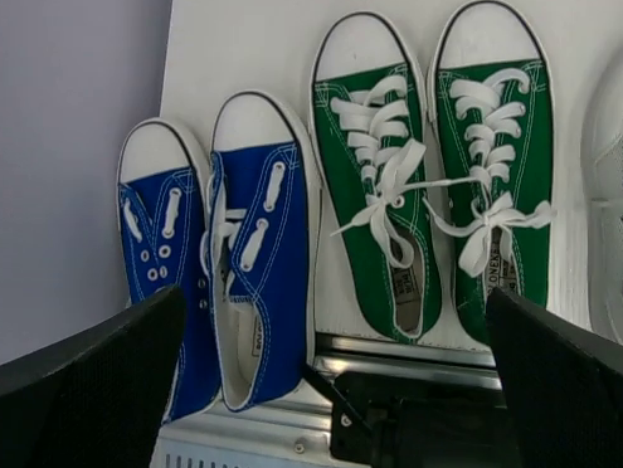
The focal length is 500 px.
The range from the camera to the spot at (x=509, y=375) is 12.0 cm.
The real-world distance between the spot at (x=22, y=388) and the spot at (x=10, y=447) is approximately 0.8 cm.
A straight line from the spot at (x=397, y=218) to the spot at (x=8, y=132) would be 27.9 cm long.
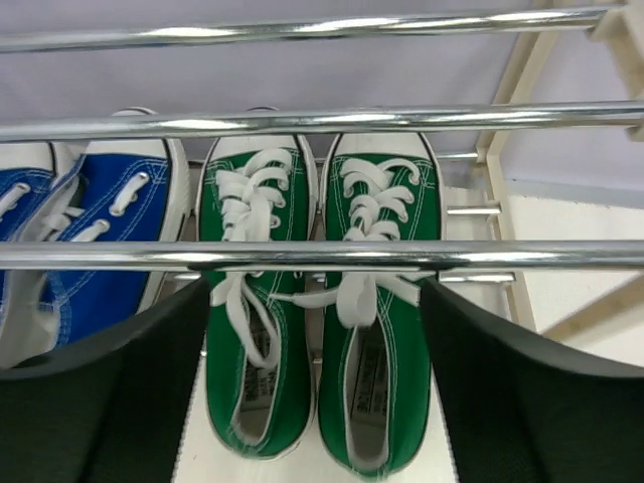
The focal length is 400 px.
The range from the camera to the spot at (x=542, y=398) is 7.0 cm.
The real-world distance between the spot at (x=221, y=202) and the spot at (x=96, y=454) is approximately 20.6 cm.
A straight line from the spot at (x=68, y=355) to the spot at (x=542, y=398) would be 9.2 cm long.
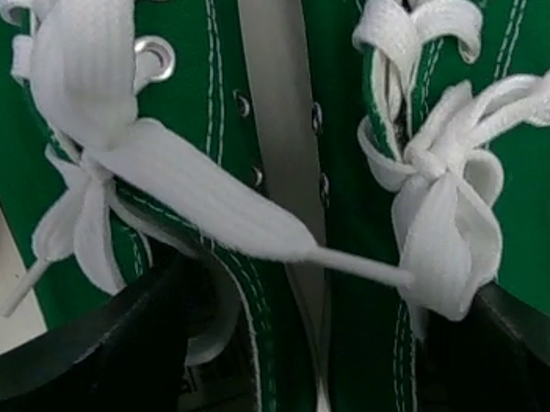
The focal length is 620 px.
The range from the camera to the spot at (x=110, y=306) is 11.3 cm.
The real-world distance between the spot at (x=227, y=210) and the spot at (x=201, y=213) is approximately 0.4 cm.
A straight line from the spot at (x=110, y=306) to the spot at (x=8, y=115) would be 7.1 cm long.
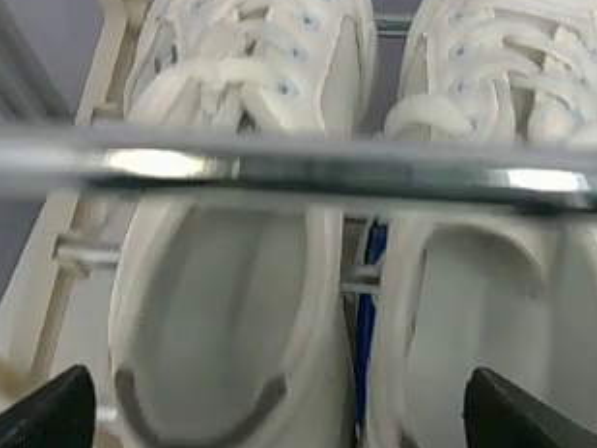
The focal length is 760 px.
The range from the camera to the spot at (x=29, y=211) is 55.4 cm.
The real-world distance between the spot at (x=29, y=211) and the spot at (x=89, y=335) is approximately 14.4 cm.
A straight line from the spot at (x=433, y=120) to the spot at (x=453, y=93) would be 1.6 cm long.
